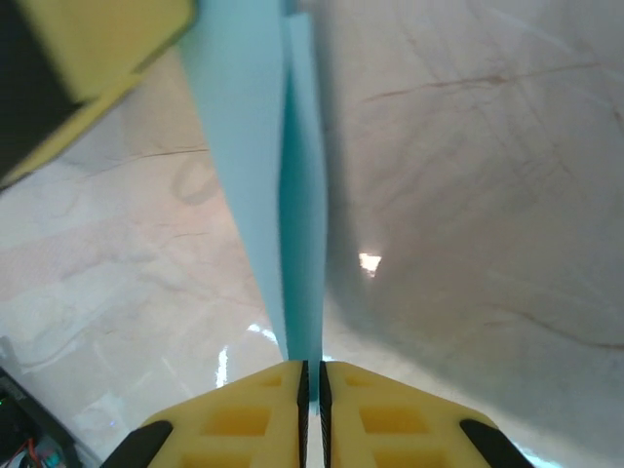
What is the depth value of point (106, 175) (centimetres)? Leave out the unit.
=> 14.9
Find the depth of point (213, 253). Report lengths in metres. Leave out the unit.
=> 0.128
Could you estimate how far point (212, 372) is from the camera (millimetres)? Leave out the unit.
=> 156
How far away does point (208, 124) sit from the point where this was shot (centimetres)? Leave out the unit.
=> 10.5
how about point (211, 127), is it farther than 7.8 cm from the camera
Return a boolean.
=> true
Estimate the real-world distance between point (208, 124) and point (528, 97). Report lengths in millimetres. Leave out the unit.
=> 77
